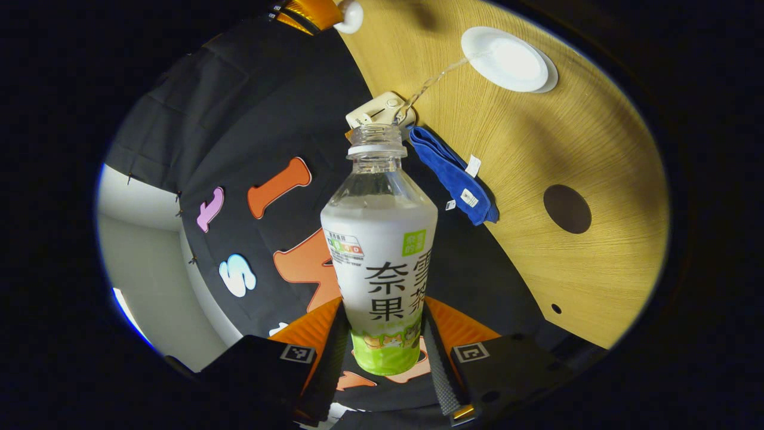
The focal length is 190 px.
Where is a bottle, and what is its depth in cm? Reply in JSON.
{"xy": [380, 211], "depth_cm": 7.6}
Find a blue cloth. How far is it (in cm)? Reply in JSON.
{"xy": [436, 154], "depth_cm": 45.0}
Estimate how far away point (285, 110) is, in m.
0.49
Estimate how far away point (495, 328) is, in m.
0.45
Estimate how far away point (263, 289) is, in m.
0.59
